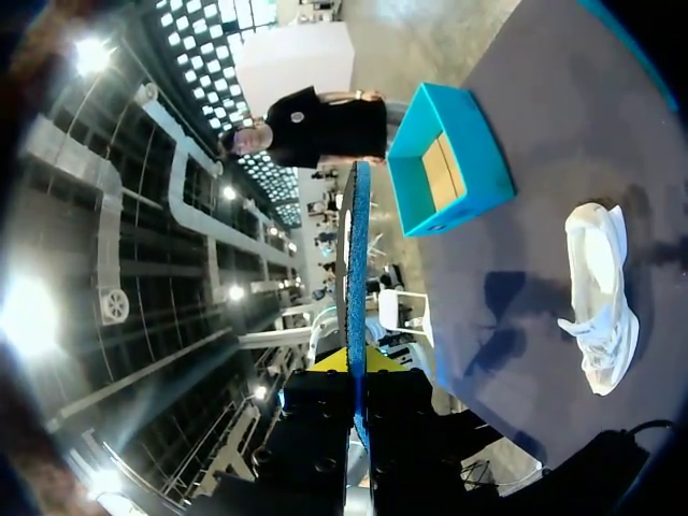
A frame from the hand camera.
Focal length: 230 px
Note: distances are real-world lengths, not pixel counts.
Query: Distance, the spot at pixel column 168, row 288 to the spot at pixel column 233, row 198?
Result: 3.92 metres
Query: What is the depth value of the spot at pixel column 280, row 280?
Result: 7.47 metres
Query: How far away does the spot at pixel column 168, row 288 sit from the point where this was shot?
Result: 3.68 metres
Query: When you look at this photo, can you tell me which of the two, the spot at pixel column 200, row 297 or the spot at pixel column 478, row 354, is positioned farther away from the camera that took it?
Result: The spot at pixel column 200, row 297
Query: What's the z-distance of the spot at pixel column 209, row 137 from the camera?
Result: 4.83 metres
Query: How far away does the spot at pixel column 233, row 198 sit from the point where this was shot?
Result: 6.49 metres
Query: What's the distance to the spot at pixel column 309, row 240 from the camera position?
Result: 7.14 metres
